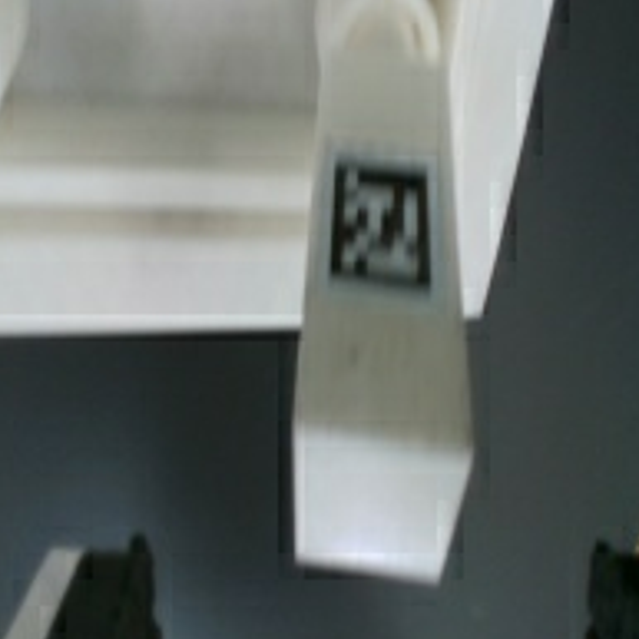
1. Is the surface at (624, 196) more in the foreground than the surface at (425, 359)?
nope
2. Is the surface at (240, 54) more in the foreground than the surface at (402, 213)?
nope
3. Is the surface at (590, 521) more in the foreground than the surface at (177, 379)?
nope
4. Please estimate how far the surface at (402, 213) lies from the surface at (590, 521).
about 238 millimeters
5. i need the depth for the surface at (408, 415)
about 89 millimeters
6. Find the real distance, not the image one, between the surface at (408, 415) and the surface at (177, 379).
about 141 millimeters
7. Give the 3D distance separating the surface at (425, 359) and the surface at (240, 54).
about 95 millimeters
